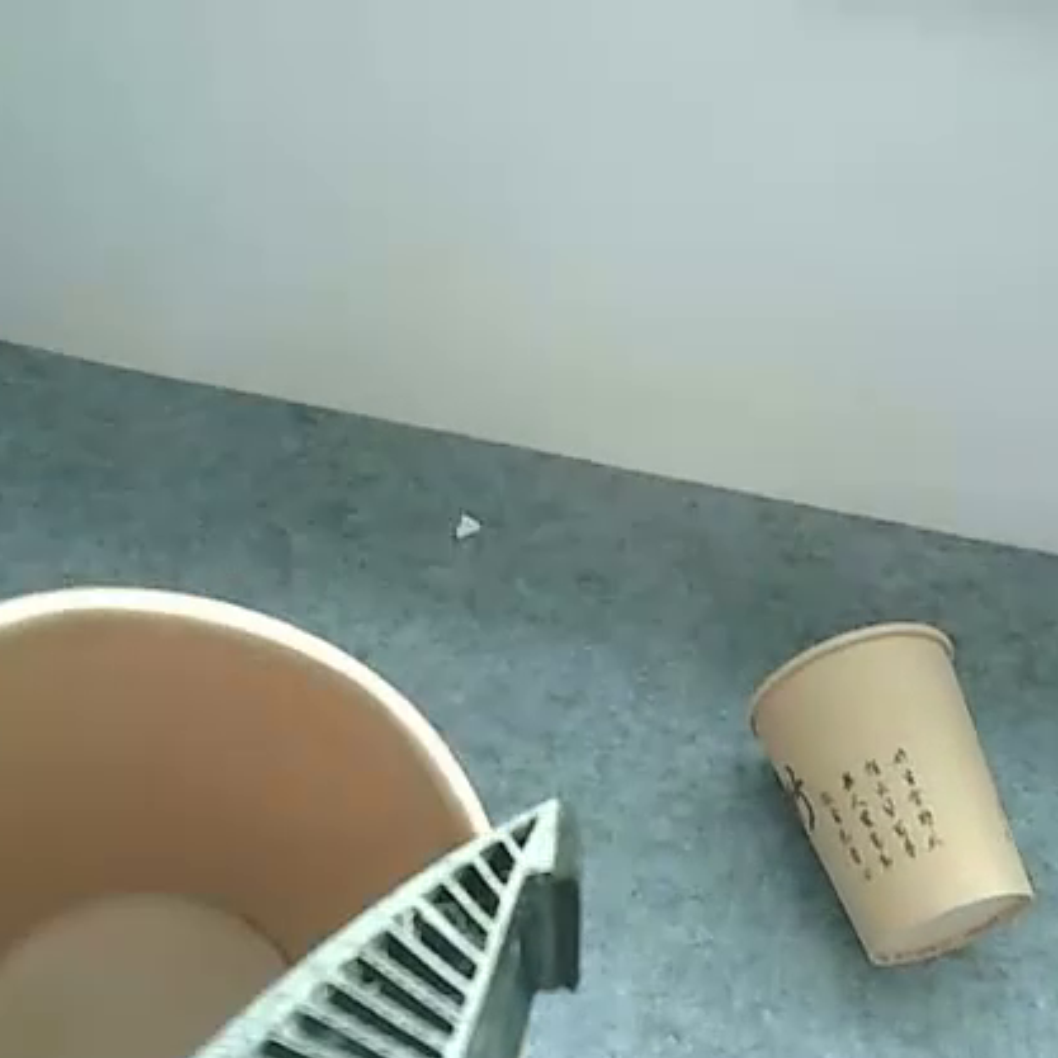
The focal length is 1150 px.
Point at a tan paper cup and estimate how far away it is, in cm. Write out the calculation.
Pixel: (866, 729)
Edges: (811, 834), (981, 749)
Size in pixels = √((981 - 811)² + (834 - 749)²) = 190 px
True size ≈ 6.0 cm
Depth = focal length × true size / size in pixels = 1150 × 6.0 / 190 = 36.3 cm
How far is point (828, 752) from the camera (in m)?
0.366
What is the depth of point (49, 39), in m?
0.443
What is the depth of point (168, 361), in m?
0.554
